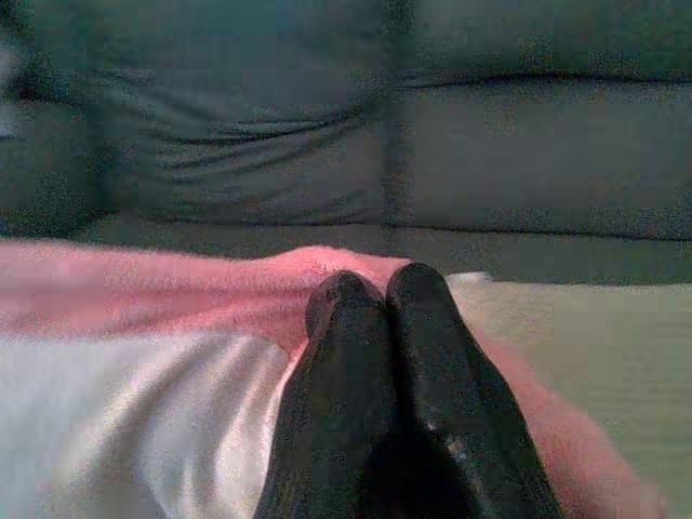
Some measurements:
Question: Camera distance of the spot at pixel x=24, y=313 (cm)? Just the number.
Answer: 10.0

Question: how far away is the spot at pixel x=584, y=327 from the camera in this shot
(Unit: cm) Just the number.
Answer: 43.8

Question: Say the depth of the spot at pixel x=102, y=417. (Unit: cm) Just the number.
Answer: 9.1

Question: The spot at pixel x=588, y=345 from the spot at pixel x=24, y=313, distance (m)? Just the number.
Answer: 0.446

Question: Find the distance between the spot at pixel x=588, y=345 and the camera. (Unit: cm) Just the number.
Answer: 41.6

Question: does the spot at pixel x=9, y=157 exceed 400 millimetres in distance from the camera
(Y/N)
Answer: Y

